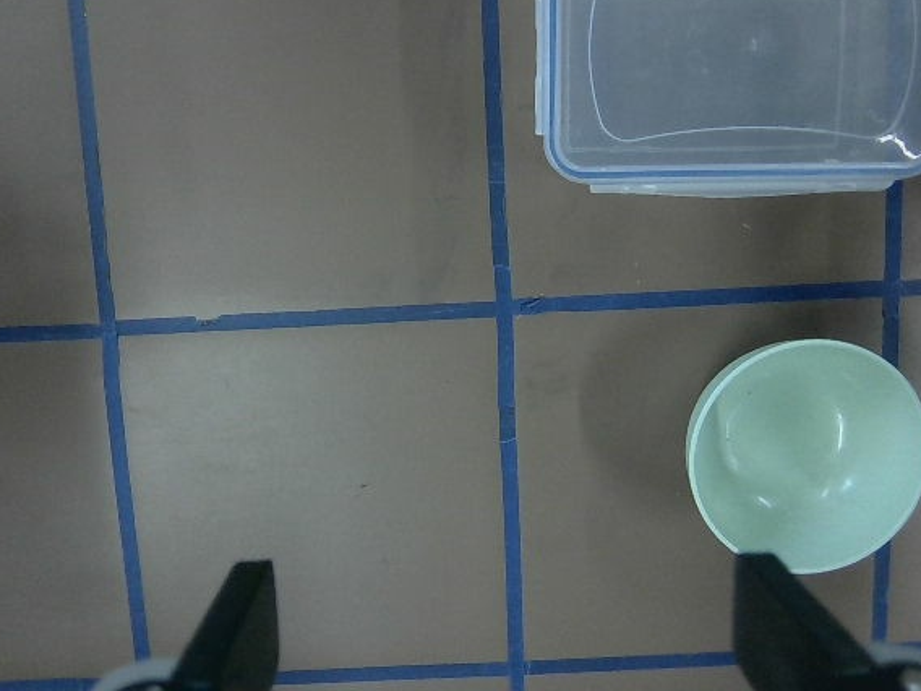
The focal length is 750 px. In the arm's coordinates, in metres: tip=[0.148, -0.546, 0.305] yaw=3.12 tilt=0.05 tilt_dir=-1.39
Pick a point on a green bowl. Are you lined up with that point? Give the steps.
Green bowl: pixel (806, 440)
Where the gripper would land: (470, 361)
Gap right in the picture ~ 0.207 m
Gap up in the picture ~ -0.054 m
Picture right, in the arm's axes = (cos(yaw), sin(yaw)) = (cos(3.12), sin(3.12)) = (-1.000, 0.022)
Picture up, in the arm's axes = (-sin(yaw), cos(yaw)) = (-0.022, -1.000)
Move = gap right * picture right + gap up * picture up = 0.207 * (-1.000, 0.022) + (-0.054) * (-0.022, -1.000) = (-0.206, 0.059) m
New position = tip + move = (0.148, -0.546) + (-0.206, 0.059) = (-0.058, -0.487) m
Length of the move = sqrt((-0.206)**2 + 0.059**2) = 0.214 m
Lined up (within 0.02 m)? 0.214 >= 0.02, so no
